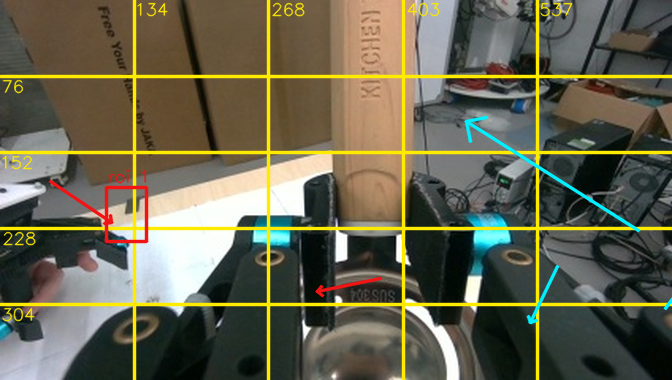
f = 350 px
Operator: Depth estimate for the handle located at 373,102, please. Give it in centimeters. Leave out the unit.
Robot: 10
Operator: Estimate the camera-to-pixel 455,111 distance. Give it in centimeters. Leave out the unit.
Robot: 264
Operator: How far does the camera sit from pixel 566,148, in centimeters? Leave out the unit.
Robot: 137
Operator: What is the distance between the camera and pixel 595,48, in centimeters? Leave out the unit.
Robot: 245
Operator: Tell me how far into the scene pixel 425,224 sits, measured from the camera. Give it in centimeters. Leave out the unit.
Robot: 9
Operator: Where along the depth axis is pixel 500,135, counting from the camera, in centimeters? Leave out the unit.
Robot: 229
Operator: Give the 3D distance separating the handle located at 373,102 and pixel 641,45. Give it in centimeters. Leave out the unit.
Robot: 306
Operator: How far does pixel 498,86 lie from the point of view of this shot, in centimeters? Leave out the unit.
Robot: 261
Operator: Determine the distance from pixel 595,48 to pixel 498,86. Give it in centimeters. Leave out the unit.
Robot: 68
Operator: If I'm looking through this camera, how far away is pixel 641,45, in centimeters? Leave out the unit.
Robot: 224
